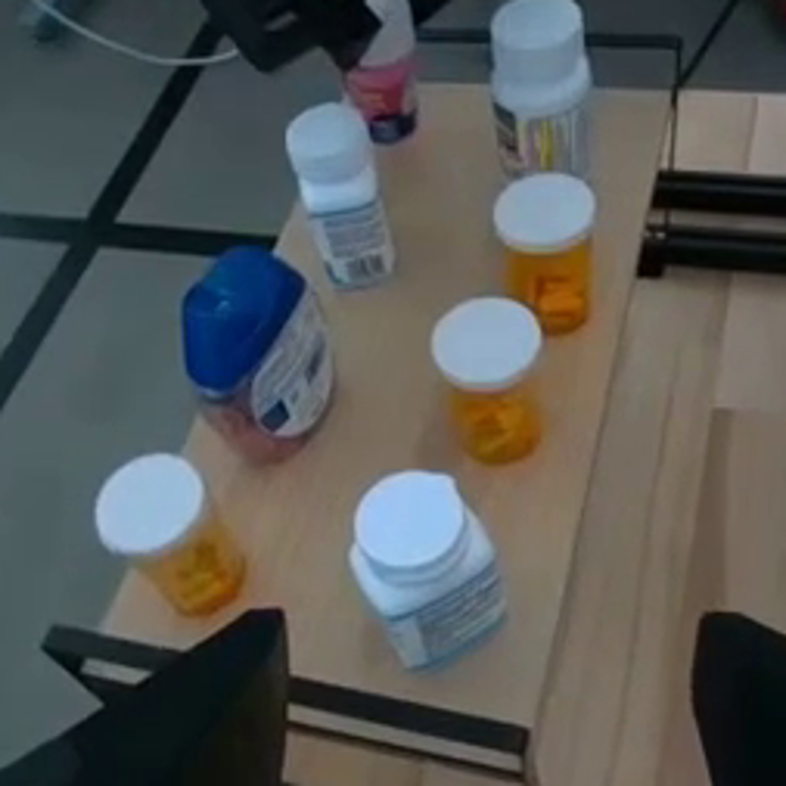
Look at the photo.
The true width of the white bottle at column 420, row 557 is 0.048 m.
